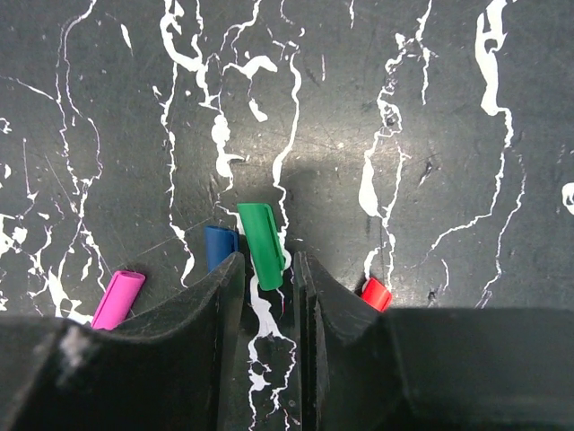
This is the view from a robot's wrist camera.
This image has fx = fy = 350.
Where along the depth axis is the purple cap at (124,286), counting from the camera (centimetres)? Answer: approximately 16.1 cm
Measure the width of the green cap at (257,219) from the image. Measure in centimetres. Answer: approximately 1.4 cm
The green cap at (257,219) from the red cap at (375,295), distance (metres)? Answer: approximately 0.064 m
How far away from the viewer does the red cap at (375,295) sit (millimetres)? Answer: approximately 161 mm
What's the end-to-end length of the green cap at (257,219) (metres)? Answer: approximately 0.040 m
